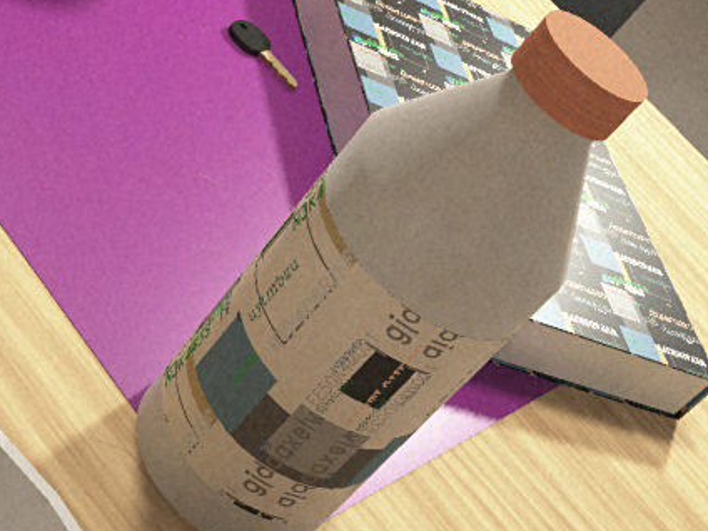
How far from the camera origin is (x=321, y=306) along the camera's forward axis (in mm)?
330

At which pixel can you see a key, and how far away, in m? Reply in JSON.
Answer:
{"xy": [259, 47], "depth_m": 0.565}

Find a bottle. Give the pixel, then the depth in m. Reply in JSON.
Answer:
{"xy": [384, 291], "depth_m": 0.320}

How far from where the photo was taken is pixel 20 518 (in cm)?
29.2

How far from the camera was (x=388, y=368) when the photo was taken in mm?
332

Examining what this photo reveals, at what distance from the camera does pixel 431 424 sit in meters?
0.466

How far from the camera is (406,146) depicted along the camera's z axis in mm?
318

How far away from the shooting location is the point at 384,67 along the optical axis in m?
0.567

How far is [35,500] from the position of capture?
0.292m

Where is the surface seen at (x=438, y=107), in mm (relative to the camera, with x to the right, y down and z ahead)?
(20, -38, 322)

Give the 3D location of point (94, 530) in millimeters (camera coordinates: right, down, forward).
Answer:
(-67, 68, 352)

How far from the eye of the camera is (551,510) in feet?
1.557
